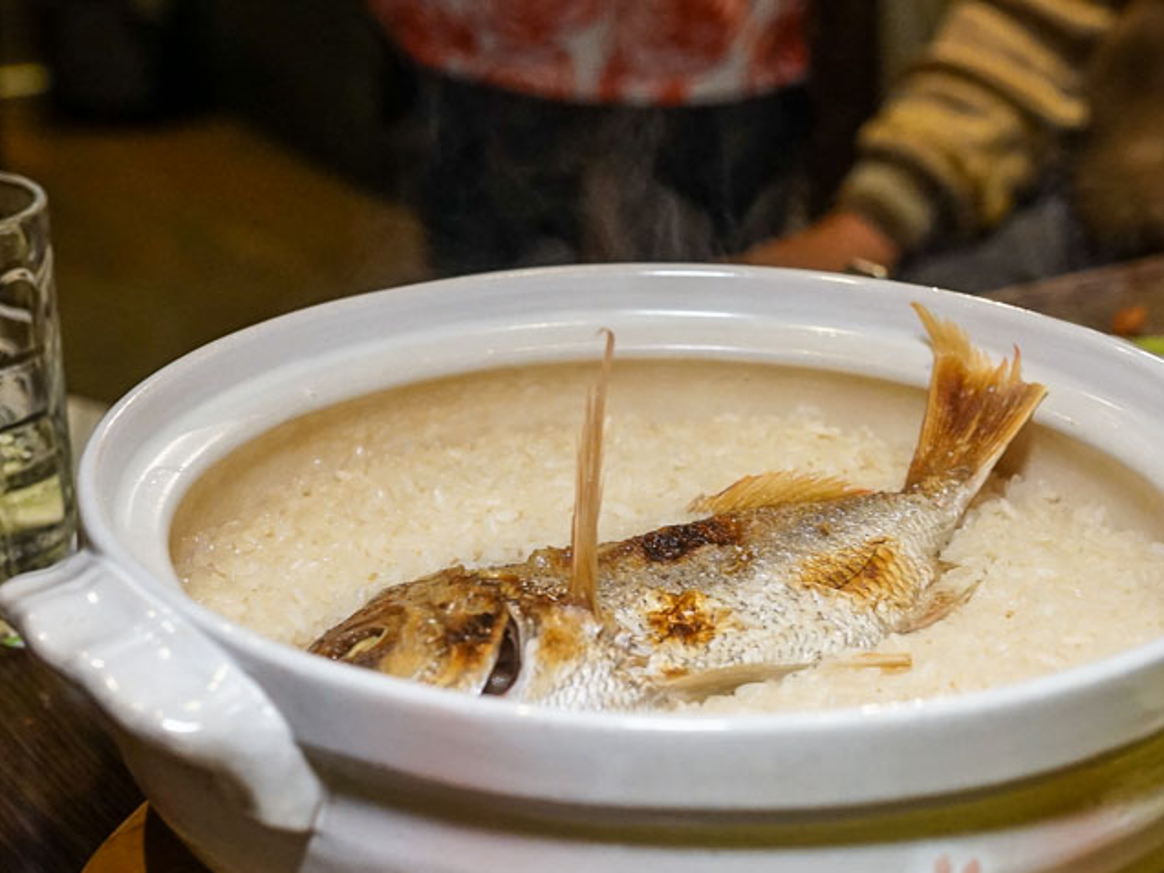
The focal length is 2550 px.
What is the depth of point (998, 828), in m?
0.600
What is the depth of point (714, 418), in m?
0.872
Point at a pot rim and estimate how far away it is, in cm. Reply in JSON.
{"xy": [674, 722], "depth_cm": 56.8}
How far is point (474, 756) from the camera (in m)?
0.575
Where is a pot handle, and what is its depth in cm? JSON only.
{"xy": [165, 685], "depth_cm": 59.8}
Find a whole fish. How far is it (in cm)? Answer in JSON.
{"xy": [705, 570], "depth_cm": 76.3}
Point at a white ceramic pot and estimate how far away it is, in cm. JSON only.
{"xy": [668, 797], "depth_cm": 57.3}
